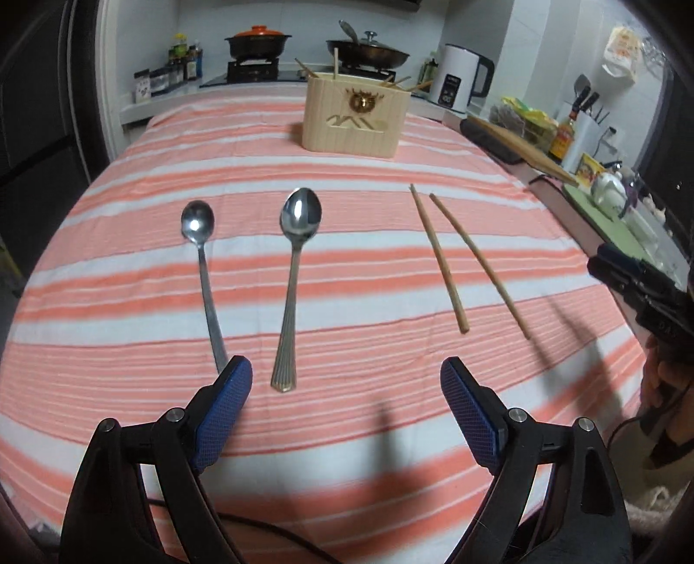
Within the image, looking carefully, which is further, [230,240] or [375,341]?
[230,240]

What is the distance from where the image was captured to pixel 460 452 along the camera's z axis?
0.460 feet

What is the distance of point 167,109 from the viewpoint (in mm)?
508

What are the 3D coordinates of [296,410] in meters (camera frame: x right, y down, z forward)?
(-0.030, 0.076, 0.151)

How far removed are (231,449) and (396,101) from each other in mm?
459

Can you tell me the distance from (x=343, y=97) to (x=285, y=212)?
22.6cm

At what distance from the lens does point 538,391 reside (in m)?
0.176

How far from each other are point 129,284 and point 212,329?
10.5 centimetres

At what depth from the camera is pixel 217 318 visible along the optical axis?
183 mm

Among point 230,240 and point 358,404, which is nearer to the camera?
point 358,404

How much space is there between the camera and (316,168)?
0.350 metres

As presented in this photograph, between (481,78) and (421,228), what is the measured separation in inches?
31.54

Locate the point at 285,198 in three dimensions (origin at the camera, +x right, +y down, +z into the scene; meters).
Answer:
(-0.067, -0.101, 0.291)

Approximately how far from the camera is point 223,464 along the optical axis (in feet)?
0.392

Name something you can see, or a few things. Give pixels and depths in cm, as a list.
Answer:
- beige utensil holder (355,115): 35.0 cm
- counter (130,182): 28.4 cm
- orange-and-white striped cloth (368,355): 18.4 cm

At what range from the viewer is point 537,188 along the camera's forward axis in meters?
0.432

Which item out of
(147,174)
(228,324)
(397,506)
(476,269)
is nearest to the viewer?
(397,506)

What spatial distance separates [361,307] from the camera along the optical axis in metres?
0.210
